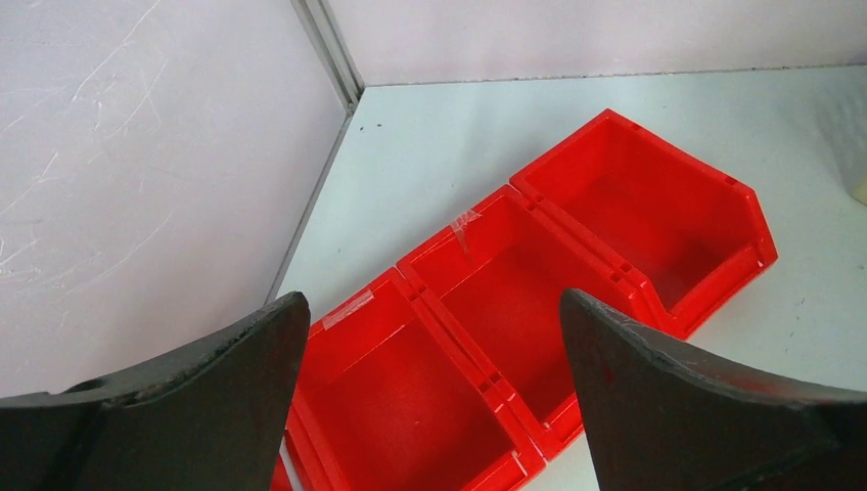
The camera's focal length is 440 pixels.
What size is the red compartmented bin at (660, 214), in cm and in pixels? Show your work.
Actual size ≈ 18.1 cm
Opposite edges: (575, 132), (739, 290)
Size in pixels = sqrt((739 - 575)^2 + (290 - 132)^2) = 228 px
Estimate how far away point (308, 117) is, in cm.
58.2
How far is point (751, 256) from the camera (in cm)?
33.6
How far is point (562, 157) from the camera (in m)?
0.391
